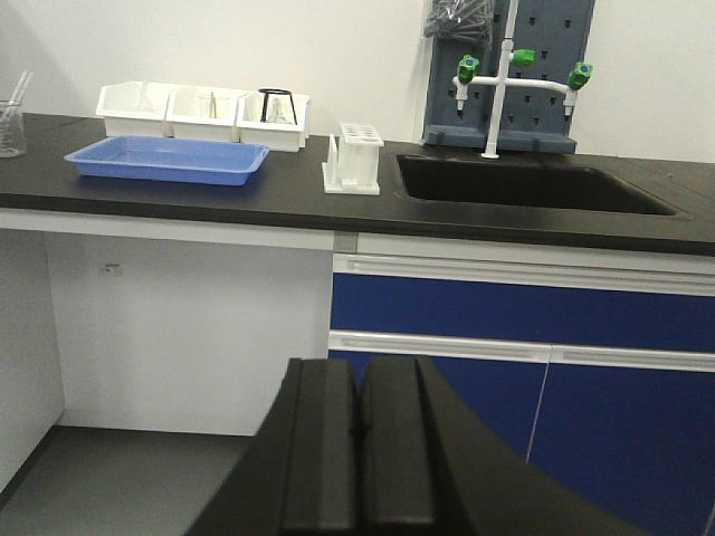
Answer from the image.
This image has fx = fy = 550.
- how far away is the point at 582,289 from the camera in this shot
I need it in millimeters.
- about 933 millimeters
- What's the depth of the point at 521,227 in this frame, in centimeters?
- about 88.2 centimeters
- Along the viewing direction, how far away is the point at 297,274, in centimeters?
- about 131.2 centimeters
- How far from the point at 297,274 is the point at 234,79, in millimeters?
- about 591 millimeters
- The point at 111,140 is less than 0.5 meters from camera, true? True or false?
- false
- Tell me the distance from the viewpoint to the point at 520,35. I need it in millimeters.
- about 1430 millimeters
